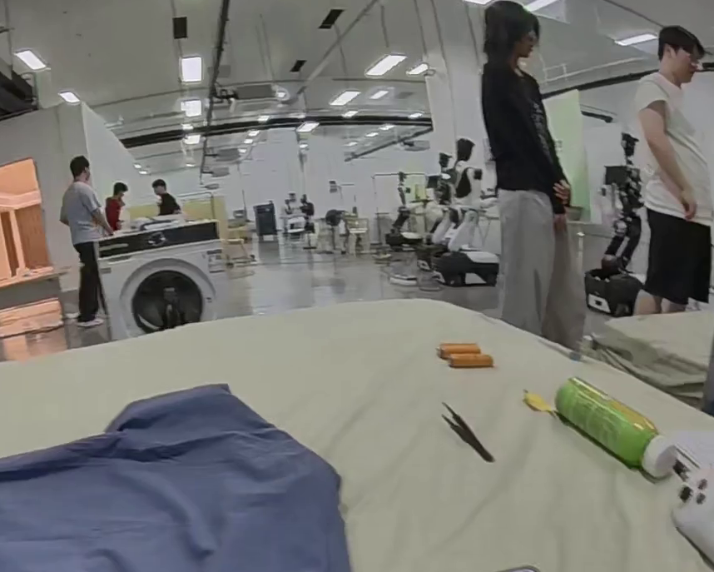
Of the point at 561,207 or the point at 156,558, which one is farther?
the point at 561,207

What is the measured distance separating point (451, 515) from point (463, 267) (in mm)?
4767

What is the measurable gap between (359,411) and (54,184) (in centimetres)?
705.0

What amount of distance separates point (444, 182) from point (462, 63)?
8.067ft

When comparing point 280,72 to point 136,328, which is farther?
point 280,72

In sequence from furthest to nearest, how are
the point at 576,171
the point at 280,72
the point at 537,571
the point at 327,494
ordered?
1. the point at 280,72
2. the point at 576,171
3. the point at 327,494
4. the point at 537,571

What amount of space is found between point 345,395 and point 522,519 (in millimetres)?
330

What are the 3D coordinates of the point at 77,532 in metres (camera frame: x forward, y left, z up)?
(0.318, 0.237, -0.209)

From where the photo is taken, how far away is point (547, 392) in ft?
2.134

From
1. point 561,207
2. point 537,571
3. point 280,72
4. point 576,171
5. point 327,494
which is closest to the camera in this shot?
point 537,571

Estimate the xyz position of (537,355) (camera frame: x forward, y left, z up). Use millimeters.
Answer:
(834, -329, -105)

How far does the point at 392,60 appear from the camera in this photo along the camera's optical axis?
804.6 cm

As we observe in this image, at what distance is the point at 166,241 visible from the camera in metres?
2.079

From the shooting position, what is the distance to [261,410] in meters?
0.597

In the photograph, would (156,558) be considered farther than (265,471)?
No

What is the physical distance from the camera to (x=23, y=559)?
0.271 m

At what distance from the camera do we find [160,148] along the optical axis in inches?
301.56

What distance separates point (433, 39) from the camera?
7.039 m

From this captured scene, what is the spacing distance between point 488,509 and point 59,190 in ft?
23.792

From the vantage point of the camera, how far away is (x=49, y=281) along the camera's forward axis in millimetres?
1881

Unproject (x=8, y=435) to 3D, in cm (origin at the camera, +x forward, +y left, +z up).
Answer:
(51.9, 49.2, -19.5)

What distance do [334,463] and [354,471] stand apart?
0.026 meters

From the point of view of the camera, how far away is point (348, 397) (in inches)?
25.14
